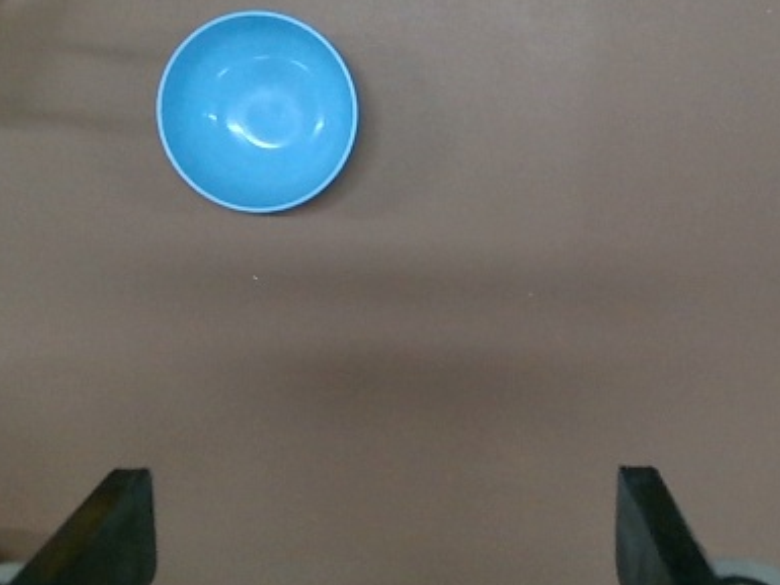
wrist image vertical delta from the tool axis to the blue bowl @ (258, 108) (cm): 8 up
forward gap from fingertips along the gripper's pointing direction to the blue bowl (cm): 41
L/R offset from the fingertips to the blue bowl (cm): 12 left
